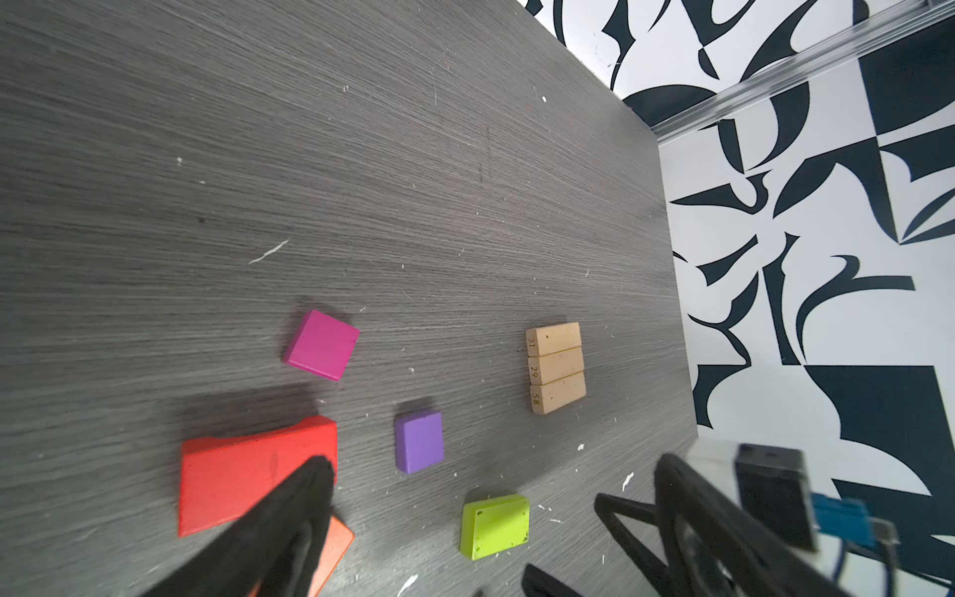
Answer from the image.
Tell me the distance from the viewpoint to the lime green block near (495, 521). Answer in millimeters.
Depth: 253 millimeters.

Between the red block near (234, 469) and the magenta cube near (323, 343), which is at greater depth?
The magenta cube is the farther one.

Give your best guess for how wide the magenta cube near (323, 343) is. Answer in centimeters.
3.1 centimeters, roughly.

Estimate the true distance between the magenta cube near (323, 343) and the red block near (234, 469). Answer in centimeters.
The distance is about 6.5 centimeters.

